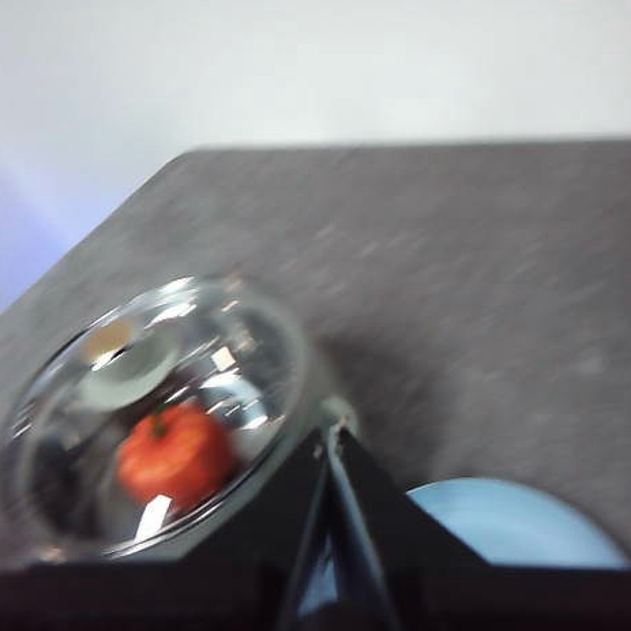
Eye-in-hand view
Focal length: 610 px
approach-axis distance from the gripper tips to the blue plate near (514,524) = 0.217 m
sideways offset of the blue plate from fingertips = 0.123 m right
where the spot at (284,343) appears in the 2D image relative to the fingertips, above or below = Above
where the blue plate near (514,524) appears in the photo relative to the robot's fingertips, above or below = Below
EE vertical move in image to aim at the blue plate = Down
